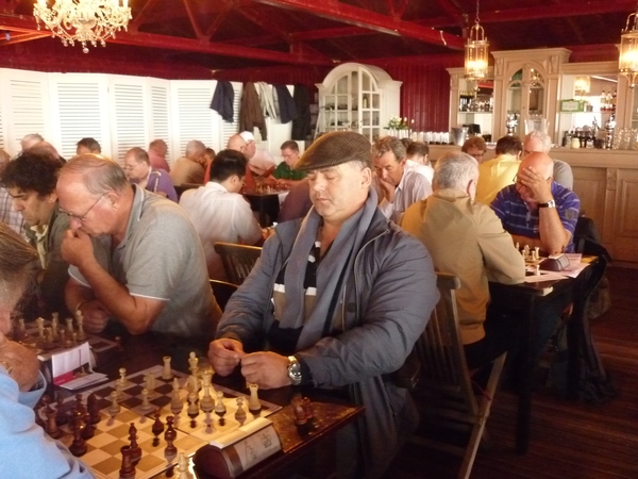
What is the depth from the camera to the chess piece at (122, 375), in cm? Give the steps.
Edge pixels: (122, 367), (122, 386)
Actual size across the view ≈ 5.0 cm
Apparent size = 386 - 367 = 19 px
Focal length ≈ 610 px
Distance from the camera = focal length × actual size / apparent size = 610 × 5.0 / 19 = 160.5 cm
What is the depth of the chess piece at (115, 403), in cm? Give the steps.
Edge pixels: (116, 390), (112, 417)
Actual size across the view ≈ 6.4 cm
Apparent size = √((116 - 112)² + (417 - 390)²) = 27 px
Distance from the camera = focal length × actual size / apparent size = 610 × 6.4 / 27 = 144.6 cm
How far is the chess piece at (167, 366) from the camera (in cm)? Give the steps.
Edge pixels: (167, 355), (167, 380)
Actual size across the view ≈ 6.1 cm
Apparent size = 380 - 355 = 25 px
Distance from the camera = focal length × actual size / apparent size = 610 × 6.1 / 25 = 148.8 cm
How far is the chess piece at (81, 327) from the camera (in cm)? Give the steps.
Edge pixels: (79, 310), (81, 341)
Actual size across the view ≈ 9.8 cm
Apparent size = √((81 - 79)² + (341 - 310)²) = 31 px
Distance from the camera = focal length × actual size / apparent size = 610 × 9.8 / 31 = 192.8 cm
